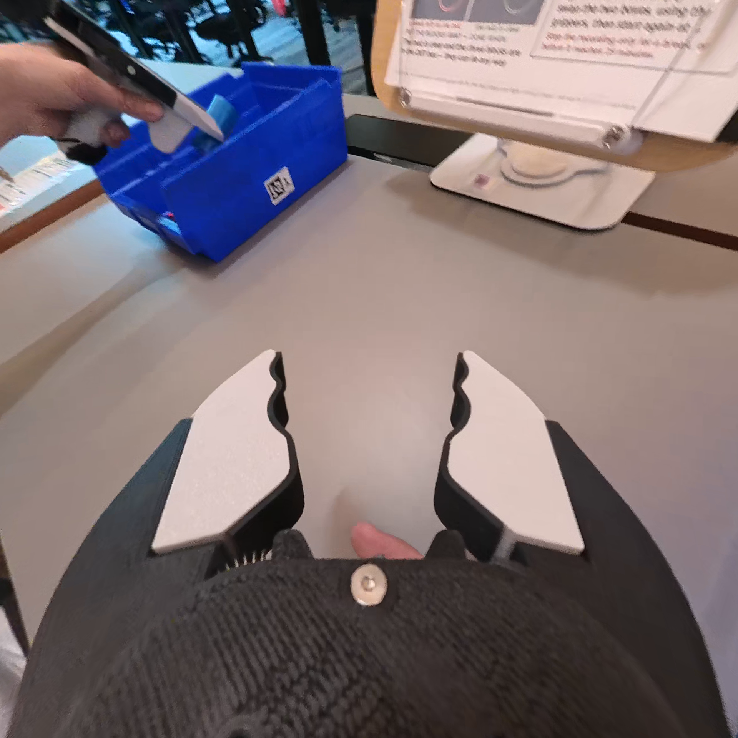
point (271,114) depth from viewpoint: 35.2 cm
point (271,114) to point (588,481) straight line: 45.1 cm
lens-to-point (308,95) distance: 37.3 cm
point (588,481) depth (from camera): 7.1 cm
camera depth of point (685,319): 24.8 cm
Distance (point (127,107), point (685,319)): 53.4 cm
